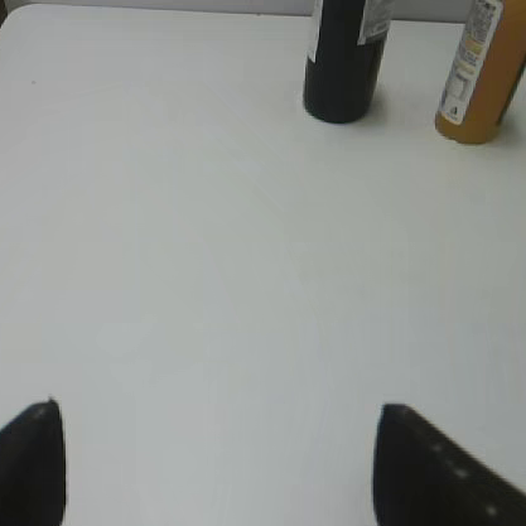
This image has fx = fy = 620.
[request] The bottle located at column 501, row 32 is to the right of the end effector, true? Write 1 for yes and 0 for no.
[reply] 1
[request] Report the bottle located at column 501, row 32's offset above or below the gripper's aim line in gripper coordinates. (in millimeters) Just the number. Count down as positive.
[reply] -82
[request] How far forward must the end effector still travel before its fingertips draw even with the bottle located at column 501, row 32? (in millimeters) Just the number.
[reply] 377
